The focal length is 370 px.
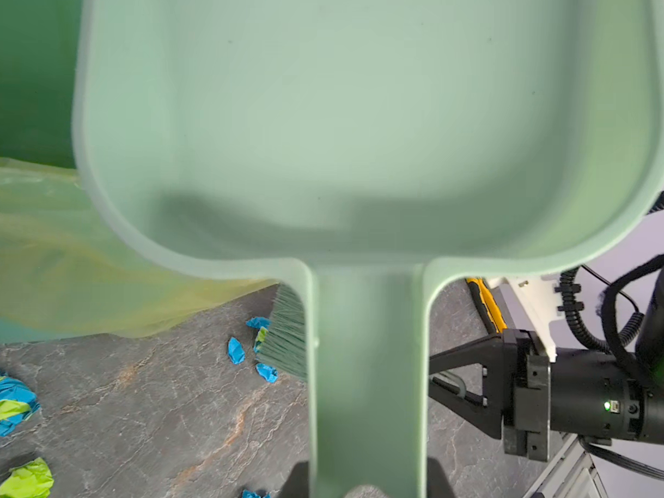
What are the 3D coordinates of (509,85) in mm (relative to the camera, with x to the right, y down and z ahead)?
(54, -46, 110)

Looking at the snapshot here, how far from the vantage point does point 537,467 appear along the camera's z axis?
23.53 inches

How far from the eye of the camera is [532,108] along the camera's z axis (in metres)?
0.11

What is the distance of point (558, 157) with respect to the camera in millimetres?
106

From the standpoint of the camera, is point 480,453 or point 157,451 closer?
point 157,451

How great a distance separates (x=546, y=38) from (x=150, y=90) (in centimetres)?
11.8

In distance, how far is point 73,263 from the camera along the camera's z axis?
16.3 cm

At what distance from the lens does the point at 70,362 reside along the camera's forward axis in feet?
1.07

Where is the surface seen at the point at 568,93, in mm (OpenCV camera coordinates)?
(70, -42, 106)

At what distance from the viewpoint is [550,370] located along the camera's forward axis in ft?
0.74

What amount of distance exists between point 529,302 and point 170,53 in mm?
253

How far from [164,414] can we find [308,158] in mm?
320

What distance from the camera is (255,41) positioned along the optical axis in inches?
4.71

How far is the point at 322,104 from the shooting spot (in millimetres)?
117

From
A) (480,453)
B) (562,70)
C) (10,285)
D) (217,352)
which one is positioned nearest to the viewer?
(562,70)

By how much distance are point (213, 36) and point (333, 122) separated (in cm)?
4.5

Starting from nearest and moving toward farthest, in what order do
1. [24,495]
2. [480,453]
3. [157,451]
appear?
[24,495] → [157,451] → [480,453]

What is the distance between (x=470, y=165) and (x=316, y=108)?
0.165 feet

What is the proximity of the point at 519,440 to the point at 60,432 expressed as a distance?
1.151 ft

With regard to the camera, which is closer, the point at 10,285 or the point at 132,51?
the point at 132,51

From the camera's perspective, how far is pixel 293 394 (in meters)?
0.42

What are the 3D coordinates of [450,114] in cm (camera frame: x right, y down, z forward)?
(3.7, -3.8, 11.3)

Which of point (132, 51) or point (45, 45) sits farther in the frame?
point (45, 45)
